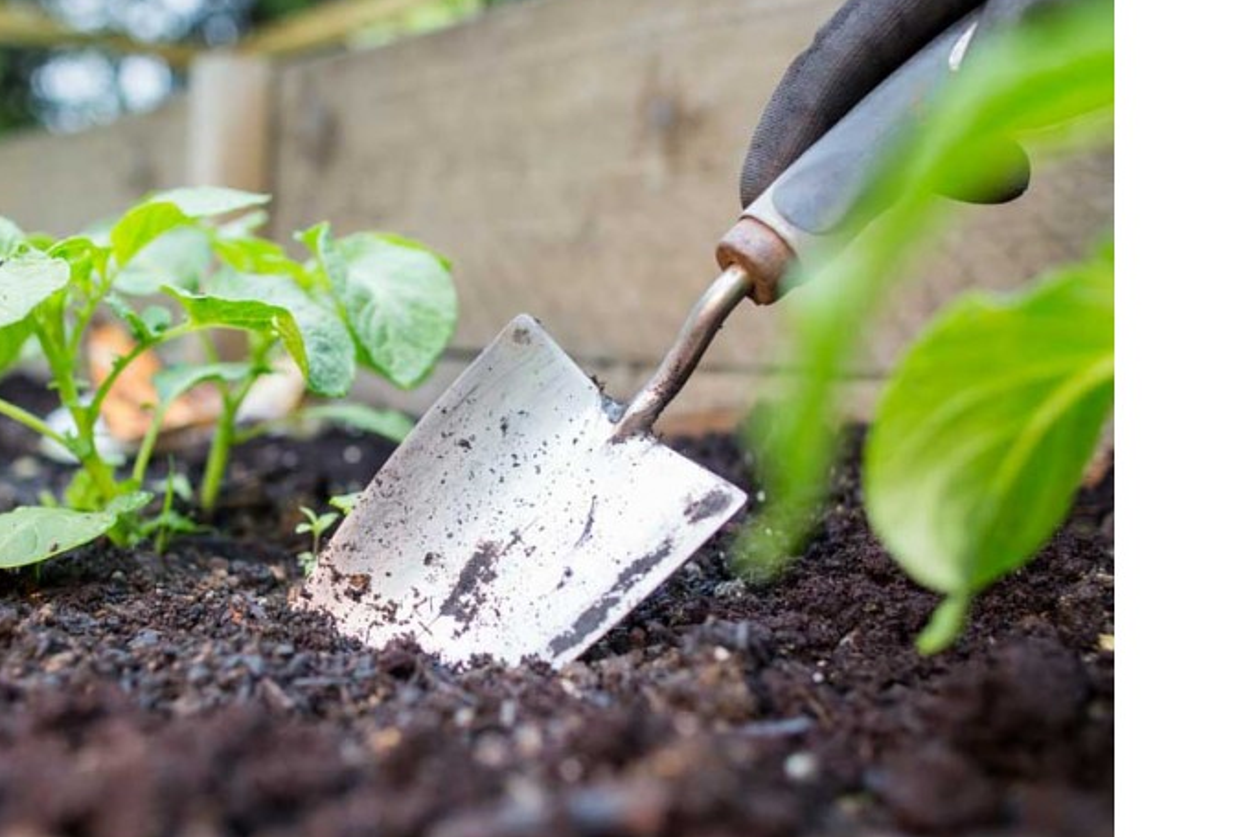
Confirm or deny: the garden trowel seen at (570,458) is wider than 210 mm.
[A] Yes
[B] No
[B] No
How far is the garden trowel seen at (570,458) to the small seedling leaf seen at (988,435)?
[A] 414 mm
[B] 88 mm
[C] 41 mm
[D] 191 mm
[D] 191 mm
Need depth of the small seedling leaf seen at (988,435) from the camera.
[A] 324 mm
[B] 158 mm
[A] 324 mm
